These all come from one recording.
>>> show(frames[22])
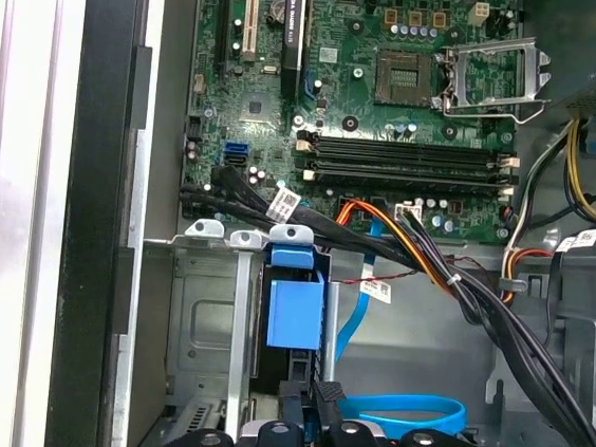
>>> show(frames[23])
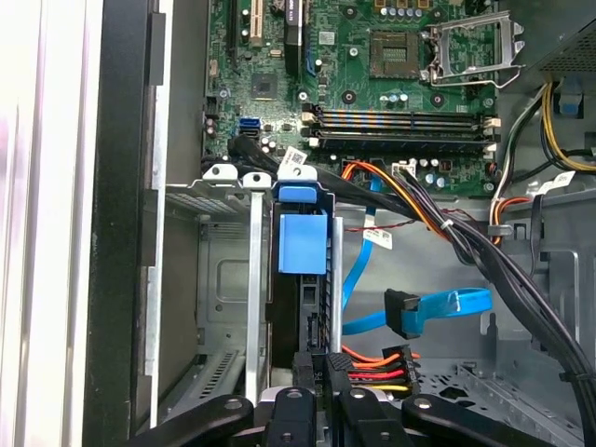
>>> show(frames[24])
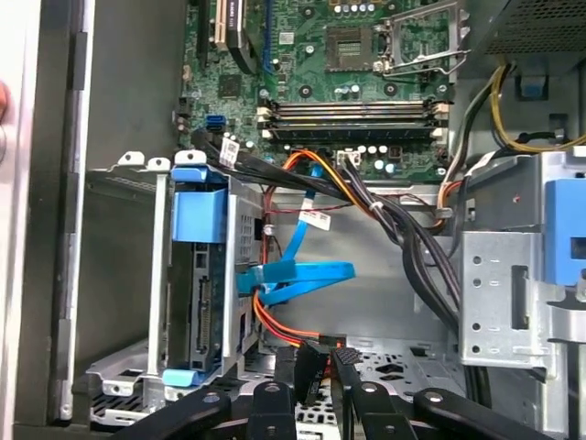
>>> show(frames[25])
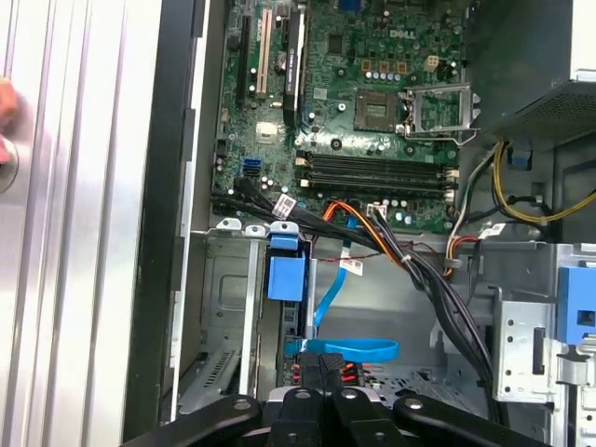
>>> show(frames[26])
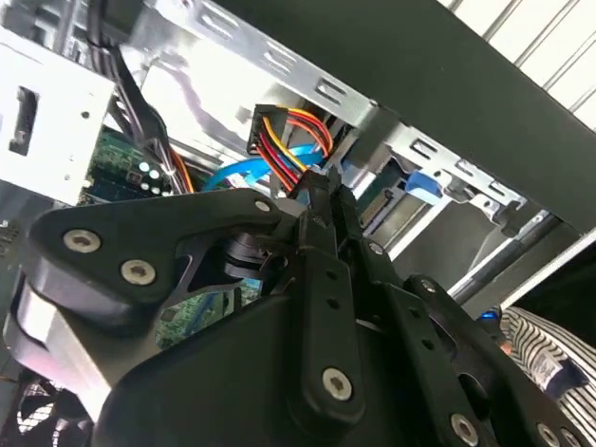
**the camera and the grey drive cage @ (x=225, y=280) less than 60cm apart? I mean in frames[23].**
Yes.

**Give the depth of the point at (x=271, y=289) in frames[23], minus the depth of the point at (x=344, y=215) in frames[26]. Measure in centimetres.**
3cm.

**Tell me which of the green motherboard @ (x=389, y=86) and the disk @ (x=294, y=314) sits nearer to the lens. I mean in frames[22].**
The disk.

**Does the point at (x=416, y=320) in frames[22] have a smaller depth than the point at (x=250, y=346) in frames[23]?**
No.

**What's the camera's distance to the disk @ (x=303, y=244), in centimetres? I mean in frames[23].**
16cm.

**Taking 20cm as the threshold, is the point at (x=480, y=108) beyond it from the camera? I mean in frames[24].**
Yes.

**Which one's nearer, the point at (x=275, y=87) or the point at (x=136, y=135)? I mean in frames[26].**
The point at (x=136, y=135).

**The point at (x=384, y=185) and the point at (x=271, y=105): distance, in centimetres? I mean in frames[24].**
12cm.

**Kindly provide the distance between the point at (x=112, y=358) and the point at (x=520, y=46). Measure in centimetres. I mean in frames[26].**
36cm.

